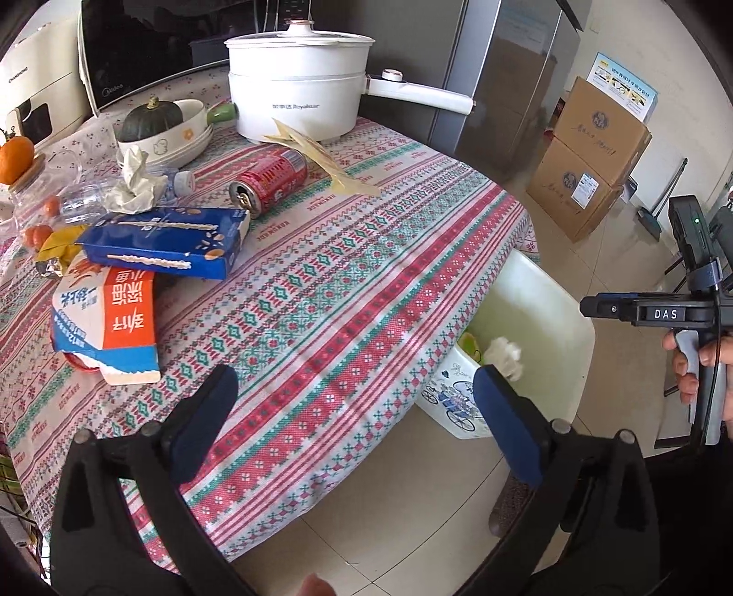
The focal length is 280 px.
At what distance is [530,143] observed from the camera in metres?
0.899

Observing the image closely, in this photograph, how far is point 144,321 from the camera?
0.598 feet

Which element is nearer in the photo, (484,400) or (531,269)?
(484,400)

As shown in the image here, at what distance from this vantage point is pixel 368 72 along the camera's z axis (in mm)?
565

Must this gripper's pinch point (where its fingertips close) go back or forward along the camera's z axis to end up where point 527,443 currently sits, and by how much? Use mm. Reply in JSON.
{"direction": "back", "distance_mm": 68}

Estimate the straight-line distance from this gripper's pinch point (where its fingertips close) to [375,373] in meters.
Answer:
0.087

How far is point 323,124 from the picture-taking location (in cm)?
36.7

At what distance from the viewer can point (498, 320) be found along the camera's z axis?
477 mm

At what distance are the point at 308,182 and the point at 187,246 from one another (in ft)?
0.625

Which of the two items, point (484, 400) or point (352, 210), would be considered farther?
point (352, 210)

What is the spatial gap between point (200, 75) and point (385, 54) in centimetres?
41.9

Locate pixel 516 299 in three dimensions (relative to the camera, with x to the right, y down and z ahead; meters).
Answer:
(0.277, 0.020, 0.427)

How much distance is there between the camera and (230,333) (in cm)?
21.6

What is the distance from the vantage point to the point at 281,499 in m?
0.150

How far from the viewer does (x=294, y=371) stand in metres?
0.206

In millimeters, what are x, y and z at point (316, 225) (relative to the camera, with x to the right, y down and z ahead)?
(-41, -68, 297)

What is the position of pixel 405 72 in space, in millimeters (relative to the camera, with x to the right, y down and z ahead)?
(115, -488, 495)

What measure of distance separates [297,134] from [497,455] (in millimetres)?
656

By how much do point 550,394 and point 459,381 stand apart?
17.5 centimetres

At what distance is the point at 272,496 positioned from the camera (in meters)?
0.148

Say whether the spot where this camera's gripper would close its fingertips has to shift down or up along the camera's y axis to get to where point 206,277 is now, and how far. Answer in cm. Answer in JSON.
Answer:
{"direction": "up", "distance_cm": 4.4}

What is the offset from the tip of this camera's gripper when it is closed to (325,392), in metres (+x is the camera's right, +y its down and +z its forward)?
(-0.021, 0.043, 0.068)

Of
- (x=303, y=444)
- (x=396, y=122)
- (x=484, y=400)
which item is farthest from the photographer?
(x=396, y=122)

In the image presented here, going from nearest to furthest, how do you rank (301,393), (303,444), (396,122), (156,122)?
(303,444) < (301,393) < (156,122) < (396,122)

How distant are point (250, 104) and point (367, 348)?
0.366 m

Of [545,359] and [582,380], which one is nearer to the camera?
[582,380]

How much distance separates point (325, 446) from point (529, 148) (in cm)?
130.1
